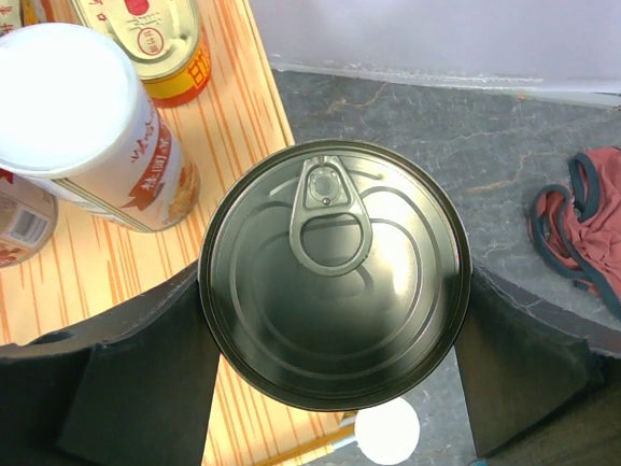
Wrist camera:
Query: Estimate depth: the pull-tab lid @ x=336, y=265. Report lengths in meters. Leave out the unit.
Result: 0.12
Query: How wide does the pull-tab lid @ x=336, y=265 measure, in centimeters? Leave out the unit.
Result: 7
